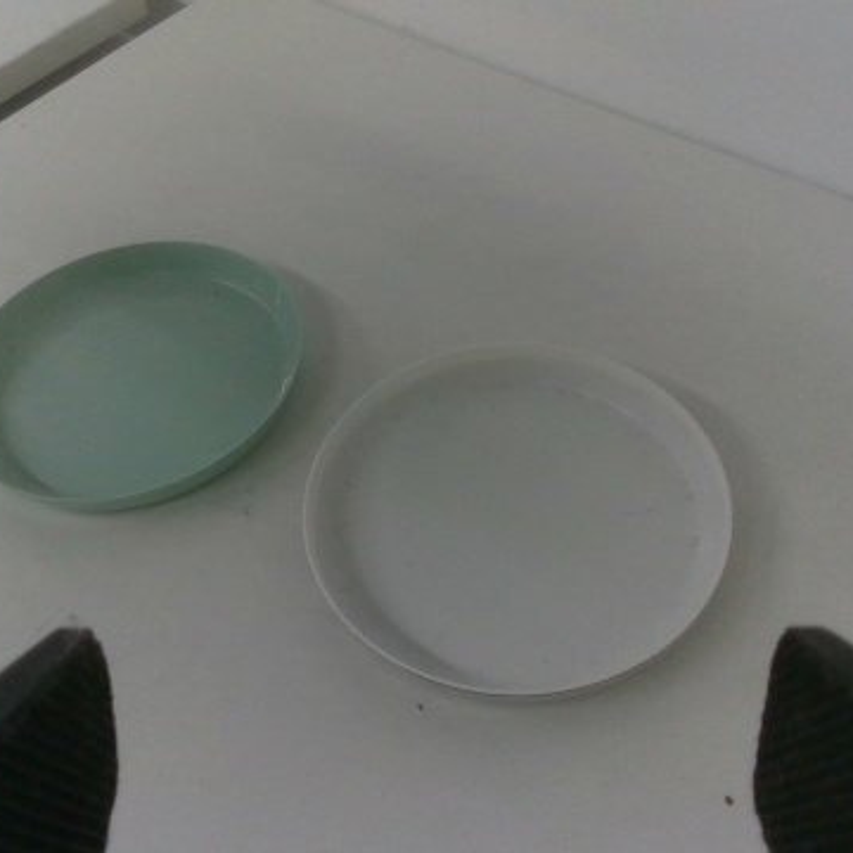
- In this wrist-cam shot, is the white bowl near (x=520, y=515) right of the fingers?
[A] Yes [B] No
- A
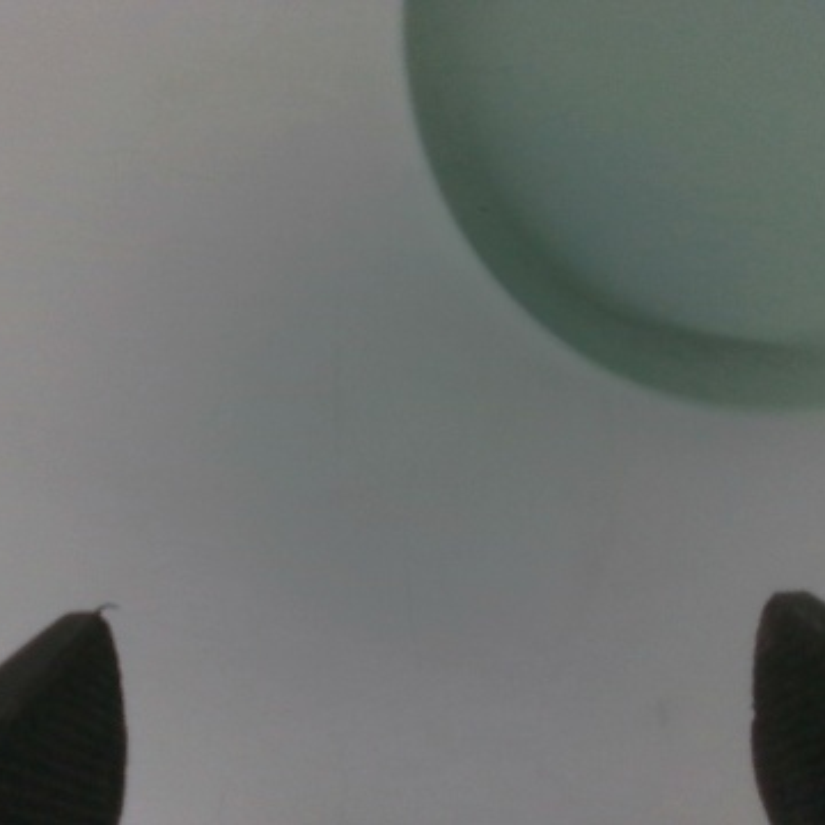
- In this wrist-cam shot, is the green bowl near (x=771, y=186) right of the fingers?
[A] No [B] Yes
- B
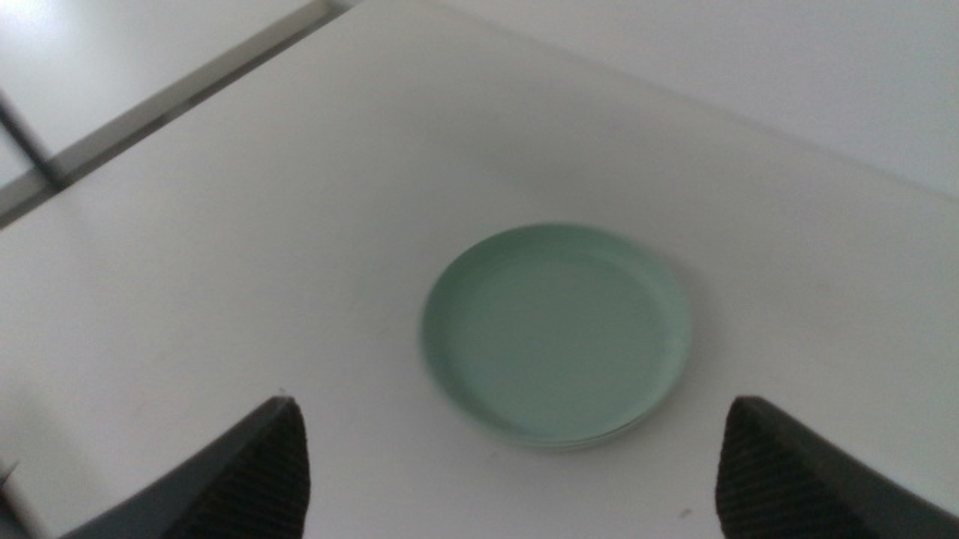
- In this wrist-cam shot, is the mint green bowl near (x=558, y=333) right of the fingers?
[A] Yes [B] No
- A
